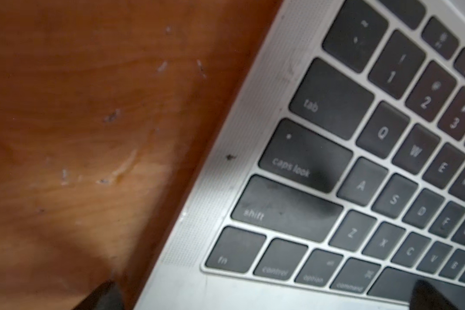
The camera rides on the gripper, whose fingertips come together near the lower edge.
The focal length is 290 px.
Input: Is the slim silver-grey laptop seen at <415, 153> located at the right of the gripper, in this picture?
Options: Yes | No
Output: Yes
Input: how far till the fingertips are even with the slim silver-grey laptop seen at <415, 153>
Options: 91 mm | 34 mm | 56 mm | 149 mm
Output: 34 mm
